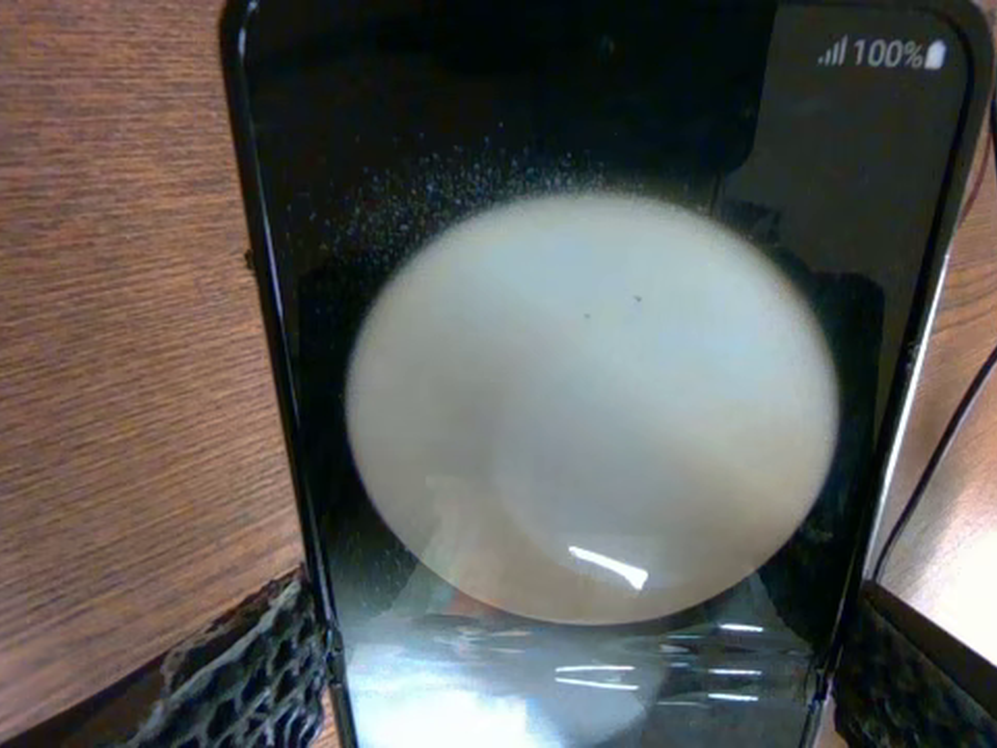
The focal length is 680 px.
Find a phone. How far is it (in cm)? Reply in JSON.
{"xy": [773, 117], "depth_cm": 6.5}
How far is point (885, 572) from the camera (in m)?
0.340
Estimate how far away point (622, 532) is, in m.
0.085
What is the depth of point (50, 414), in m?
0.122
